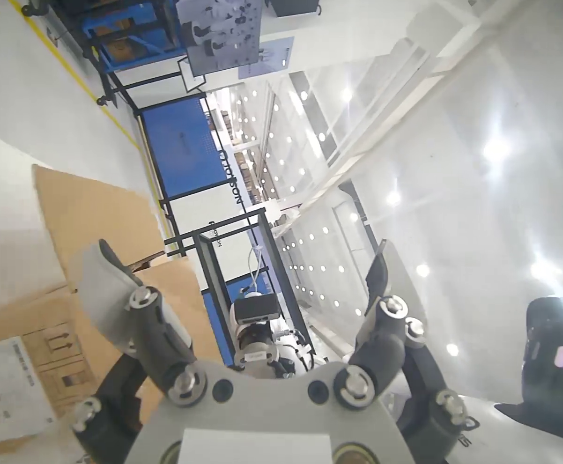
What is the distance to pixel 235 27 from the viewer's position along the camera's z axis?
2151 millimetres

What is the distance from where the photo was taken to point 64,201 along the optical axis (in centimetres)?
20.7

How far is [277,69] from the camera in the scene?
11.801ft

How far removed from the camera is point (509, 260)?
434.1 centimetres

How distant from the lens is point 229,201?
3338mm

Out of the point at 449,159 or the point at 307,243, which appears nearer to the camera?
the point at 449,159

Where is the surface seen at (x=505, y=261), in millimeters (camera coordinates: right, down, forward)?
(4512, 602, 4413)

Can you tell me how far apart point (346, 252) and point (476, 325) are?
11.517ft

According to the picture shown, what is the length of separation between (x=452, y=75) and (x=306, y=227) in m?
5.274

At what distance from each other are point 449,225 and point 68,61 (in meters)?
7.078

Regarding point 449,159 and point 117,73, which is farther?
point 449,159

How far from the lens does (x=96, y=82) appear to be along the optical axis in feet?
7.294

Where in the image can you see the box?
(98,213)

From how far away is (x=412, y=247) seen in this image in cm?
622.4

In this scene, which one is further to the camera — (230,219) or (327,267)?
(327,267)

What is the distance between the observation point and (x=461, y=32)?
3436 mm

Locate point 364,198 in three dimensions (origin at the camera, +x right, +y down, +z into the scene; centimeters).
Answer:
(254.9, -101.9, 695.8)

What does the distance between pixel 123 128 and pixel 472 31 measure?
18.705 ft
